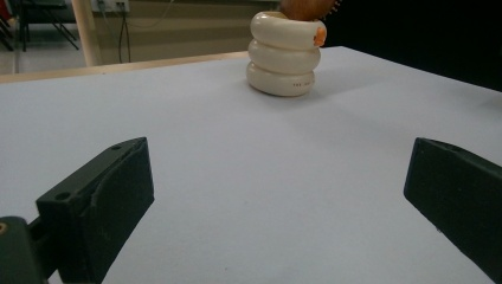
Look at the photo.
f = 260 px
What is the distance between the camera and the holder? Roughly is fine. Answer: 33 centimetres
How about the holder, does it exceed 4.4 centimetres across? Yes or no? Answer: Yes
